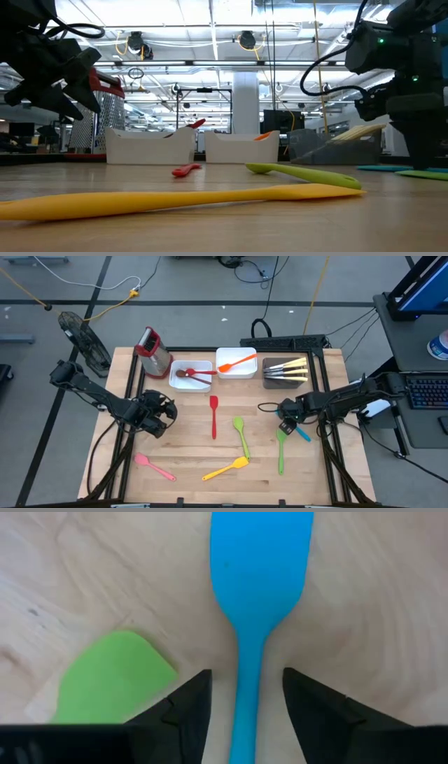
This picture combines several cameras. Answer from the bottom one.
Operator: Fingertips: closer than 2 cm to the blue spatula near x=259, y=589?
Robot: No.
